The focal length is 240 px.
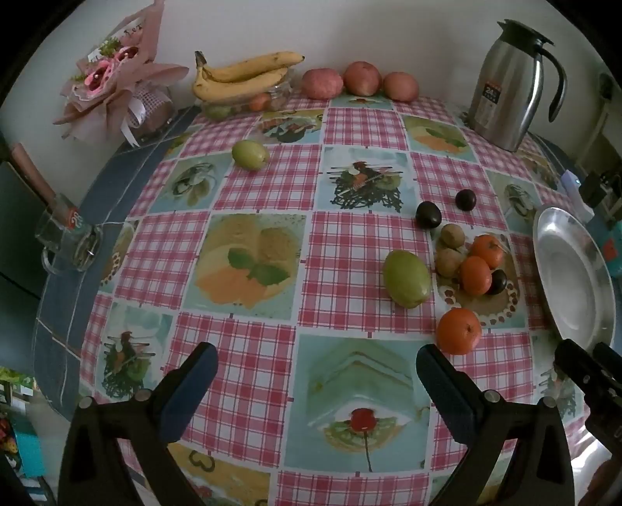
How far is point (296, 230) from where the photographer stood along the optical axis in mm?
241

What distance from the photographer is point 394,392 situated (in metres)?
0.167

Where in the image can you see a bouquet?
(113, 82)

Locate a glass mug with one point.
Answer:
(66,238)

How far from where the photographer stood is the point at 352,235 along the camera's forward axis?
23.4 centimetres

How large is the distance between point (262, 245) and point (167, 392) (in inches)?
7.31

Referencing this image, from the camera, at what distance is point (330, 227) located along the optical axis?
240 mm

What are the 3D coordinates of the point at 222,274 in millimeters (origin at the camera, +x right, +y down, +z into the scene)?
(-92, 0, 225)

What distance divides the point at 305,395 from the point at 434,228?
0.207 meters

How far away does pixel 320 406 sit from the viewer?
0.167 m

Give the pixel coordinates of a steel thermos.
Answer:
(509, 82)

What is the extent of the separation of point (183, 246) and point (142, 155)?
0.325 m

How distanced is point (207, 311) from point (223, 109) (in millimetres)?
377

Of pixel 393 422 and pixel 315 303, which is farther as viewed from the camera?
pixel 315 303

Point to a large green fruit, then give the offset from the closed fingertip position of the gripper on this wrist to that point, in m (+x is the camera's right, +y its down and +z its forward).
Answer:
(407, 278), offset (0.073, -0.031, 0.048)

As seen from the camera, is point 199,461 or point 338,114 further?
point 338,114

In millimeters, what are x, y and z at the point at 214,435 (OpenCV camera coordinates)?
(-86, 137, 155)

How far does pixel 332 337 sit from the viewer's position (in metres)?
0.193

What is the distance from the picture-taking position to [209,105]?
32.8 cm

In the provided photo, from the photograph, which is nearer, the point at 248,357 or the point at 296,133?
the point at 248,357

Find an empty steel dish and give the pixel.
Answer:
[572, 273]

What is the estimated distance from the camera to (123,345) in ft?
0.641
